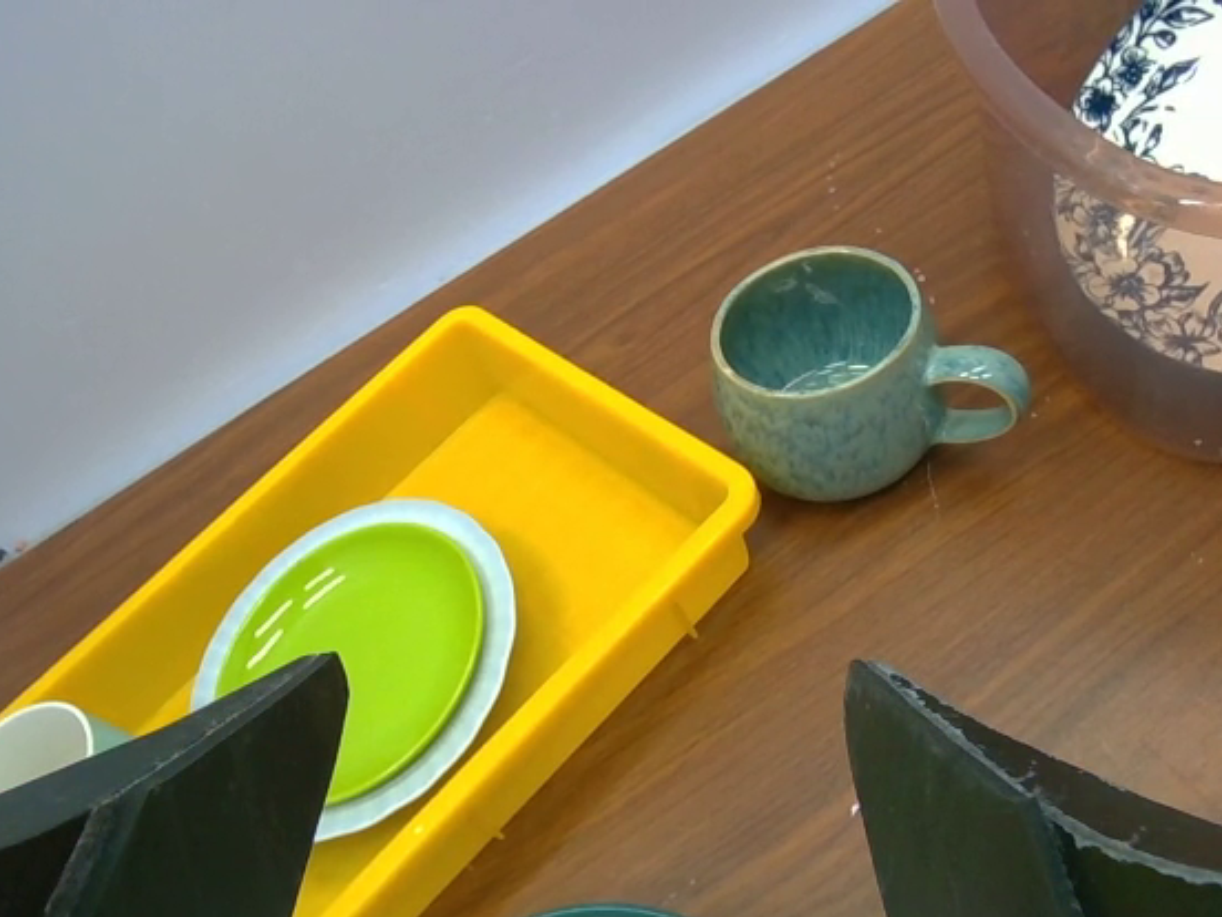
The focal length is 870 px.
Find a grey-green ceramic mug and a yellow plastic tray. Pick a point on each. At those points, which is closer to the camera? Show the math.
Grey-green ceramic mug: at (868, 375), depth ~ 34.9 cm
Yellow plastic tray: at (616, 514), depth ~ 46.1 cm
Depths: 34.9 < 46.1
Closer to the camera: grey-green ceramic mug
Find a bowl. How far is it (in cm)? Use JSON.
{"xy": [1054, 167], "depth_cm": 28.7}
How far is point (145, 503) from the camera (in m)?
0.610
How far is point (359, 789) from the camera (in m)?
0.368
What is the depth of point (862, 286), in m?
0.398
